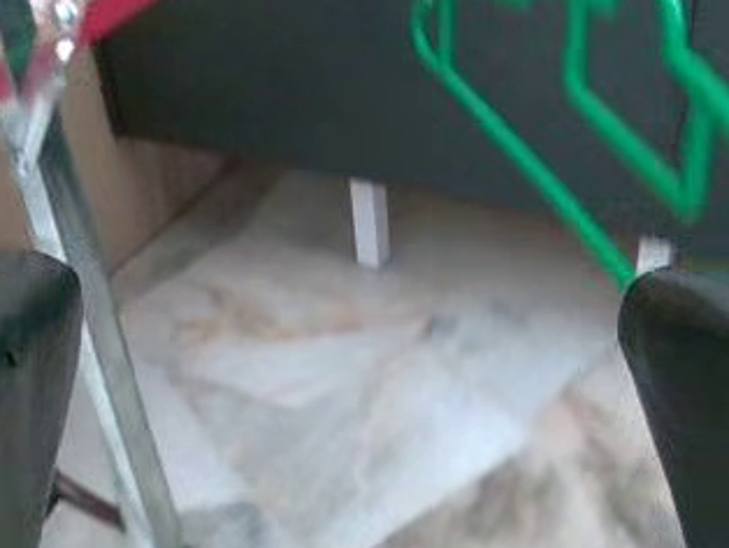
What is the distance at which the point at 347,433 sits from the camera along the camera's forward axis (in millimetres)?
1129

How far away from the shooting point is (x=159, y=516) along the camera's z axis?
1.836 feet

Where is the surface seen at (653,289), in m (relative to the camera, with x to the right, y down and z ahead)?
(0.029, 0.001, 0.098)

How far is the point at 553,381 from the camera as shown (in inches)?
46.63

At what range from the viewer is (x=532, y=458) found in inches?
42.91

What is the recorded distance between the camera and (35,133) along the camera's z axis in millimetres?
374

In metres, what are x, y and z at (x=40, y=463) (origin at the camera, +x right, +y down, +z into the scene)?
(-0.030, 0.018, 0.087)

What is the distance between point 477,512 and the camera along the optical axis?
3.394ft

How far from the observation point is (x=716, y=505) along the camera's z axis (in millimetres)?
89

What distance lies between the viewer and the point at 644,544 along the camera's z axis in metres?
1.00

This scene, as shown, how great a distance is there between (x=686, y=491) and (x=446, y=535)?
95.2 centimetres

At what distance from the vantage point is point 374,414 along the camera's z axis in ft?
3.78

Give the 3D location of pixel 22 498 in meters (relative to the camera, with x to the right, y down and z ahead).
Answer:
(-0.030, 0.019, 0.080)

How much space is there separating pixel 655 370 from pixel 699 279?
0.038ft
